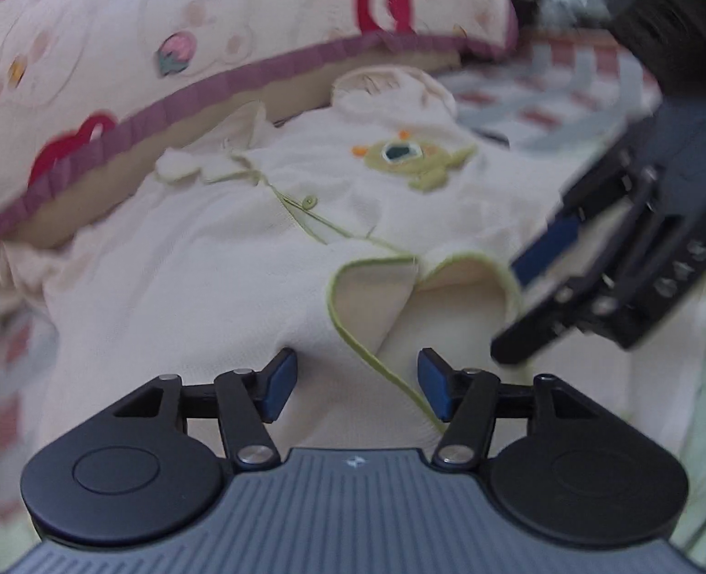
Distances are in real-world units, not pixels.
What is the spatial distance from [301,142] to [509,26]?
626 millimetres

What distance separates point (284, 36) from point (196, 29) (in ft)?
0.529

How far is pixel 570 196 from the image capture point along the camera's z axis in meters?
0.148

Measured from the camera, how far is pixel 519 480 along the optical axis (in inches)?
2.01

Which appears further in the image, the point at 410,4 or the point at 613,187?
the point at 410,4

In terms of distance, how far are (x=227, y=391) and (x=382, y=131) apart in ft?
1.470

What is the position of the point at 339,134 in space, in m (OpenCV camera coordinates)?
(-0.020, -0.218, 0.459)

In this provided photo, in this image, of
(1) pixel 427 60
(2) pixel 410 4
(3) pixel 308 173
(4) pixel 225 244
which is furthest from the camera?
(1) pixel 427 60

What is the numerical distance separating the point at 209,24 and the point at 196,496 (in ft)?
2.045

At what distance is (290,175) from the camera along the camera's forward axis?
15.06 inches

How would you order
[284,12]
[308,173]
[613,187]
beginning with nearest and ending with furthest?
[613,187] → [308,173] → [284,12]

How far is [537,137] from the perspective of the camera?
436 mm

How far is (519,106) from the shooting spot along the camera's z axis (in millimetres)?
533

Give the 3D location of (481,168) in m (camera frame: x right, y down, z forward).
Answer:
(0.141, -0.129, 0.340)

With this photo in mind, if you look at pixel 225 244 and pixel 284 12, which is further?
pixel 284 12

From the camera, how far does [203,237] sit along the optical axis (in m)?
0.338

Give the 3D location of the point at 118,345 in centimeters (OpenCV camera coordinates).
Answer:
(-22.0, 5.6, 26.3)

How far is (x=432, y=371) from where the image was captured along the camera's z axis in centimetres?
11.7

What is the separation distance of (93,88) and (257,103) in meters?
0.297

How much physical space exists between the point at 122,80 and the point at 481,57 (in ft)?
2.657

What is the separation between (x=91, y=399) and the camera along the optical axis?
228 mm

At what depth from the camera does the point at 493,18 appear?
57.2cm

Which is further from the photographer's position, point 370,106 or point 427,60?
point 427,60
